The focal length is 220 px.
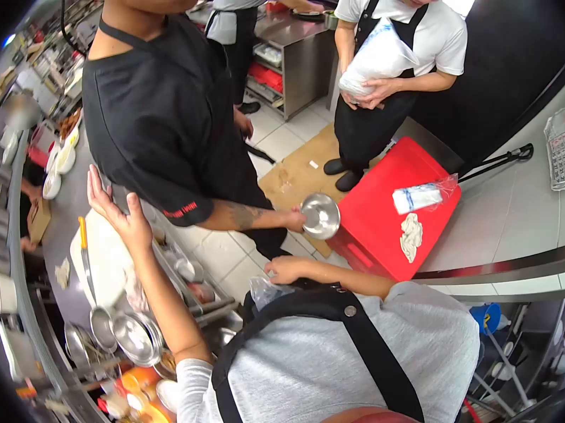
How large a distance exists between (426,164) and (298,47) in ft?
3.895

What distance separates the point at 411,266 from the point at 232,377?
2.855ft

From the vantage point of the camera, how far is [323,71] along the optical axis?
1390 millimetres

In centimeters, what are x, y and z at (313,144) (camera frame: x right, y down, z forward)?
(23.9, -52.4, 162.8)

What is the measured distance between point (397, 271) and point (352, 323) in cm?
74.3

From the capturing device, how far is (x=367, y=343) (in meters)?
0.181

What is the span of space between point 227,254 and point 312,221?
0.860 m

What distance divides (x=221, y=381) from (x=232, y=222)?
330 mm

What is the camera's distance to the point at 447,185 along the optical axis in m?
0.830

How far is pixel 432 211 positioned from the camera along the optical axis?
82.7cm

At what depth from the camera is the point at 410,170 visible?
0.936 m

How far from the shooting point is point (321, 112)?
67.22 inches

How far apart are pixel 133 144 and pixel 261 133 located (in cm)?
159.4

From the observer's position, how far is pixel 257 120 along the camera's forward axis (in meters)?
1.744

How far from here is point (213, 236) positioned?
1462mm

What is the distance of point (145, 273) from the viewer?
284 millimetres

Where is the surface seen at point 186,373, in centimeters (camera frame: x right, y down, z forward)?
(-16.1, 26.2, 25.4)

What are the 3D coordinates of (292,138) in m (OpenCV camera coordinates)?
(0.077, -0.586, 1.669)
